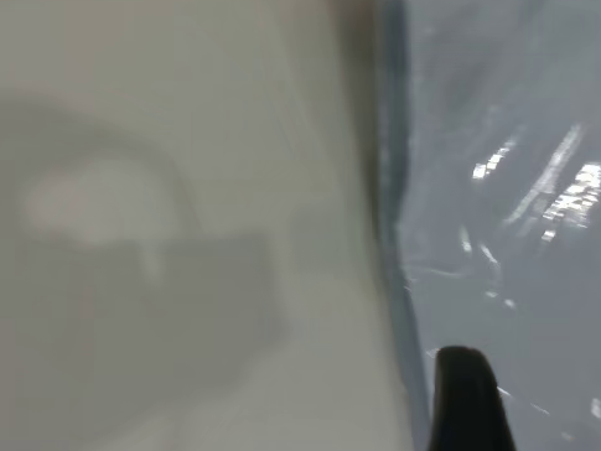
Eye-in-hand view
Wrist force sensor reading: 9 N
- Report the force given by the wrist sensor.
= 9 N
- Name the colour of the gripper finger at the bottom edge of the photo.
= The gripper finger is black.
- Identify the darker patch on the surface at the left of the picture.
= It is a shadow cast on the pale surface.
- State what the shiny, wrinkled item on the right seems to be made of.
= It seems to be made of thin plastic.
- Is the bag near column 481, row 108 less than 10 cm away from where the picture was taken?
= no
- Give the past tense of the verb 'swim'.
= Swam
- Please verify whether the lens is less than 14 cm from the surface at column 502, row 296.
= no
